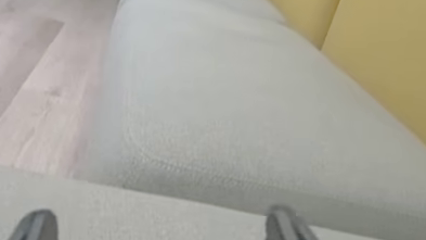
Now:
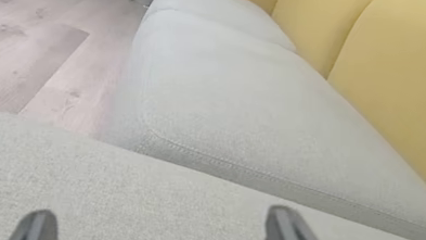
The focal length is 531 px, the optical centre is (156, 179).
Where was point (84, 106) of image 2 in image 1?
[66, 106]
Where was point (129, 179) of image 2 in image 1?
out of view
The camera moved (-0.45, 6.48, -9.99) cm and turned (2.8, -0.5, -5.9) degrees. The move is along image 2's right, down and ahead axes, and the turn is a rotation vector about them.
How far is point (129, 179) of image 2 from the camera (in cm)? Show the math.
Match in image 1: out of view, so can't triangulate
Depth by eye ≈ 49.0 cm
